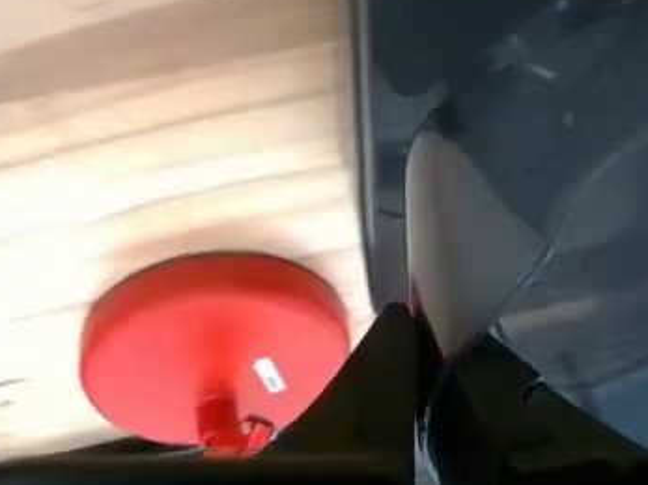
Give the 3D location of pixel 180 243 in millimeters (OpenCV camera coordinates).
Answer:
(-71, 0, 308)

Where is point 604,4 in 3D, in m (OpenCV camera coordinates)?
(0.118, -0.100, 0.244)

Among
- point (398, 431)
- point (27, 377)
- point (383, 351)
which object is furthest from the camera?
point (27, 377)

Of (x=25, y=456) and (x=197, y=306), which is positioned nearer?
(x=197, y=306)

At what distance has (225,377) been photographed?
34.5 cm

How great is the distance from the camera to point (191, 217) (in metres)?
0.298

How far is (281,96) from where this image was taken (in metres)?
0.259

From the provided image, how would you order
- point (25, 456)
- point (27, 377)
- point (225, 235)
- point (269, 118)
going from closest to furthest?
point (269, 118), point (225, 235), point (27, 377), point (25, 456)

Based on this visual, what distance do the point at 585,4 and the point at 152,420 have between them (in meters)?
0.314

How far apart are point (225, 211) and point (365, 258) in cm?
8.5

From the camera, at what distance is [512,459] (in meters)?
0.060

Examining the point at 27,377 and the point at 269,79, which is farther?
the point at 27,377

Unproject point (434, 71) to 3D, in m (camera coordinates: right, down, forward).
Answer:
(0.048, -0.074, 0.258)

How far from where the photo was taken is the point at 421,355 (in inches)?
3.40

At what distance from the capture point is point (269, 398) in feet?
1.191

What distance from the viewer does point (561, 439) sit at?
0.199 feet

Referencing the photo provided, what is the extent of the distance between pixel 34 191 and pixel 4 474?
261 millimetres

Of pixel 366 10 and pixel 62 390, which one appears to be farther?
pixel 62 390

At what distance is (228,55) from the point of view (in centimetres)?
24.2

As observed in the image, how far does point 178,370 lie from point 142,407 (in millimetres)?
37

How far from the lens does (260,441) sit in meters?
0.342
